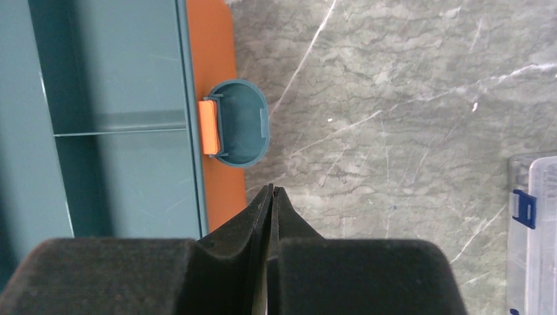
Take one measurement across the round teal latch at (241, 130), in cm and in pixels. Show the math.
Physical size ≈ 5.4 cm
Opposite edges: (233, 79), (247, 166)
Apparent size = √((247 - 233)² + (166 - 79)²) = 88 px
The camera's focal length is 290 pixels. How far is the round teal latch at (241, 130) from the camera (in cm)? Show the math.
Depth = focal length × physical size / apparent size = 290 × 5.4 / 88 = 17.8 cm
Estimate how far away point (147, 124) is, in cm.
17.4
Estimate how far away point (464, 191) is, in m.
0.269
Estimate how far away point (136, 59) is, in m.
0.168
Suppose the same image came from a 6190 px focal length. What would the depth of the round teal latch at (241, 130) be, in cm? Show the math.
Depth = focal length × physical size / apparent size = 6190 × 5.4 / 88 = 379.8 cm
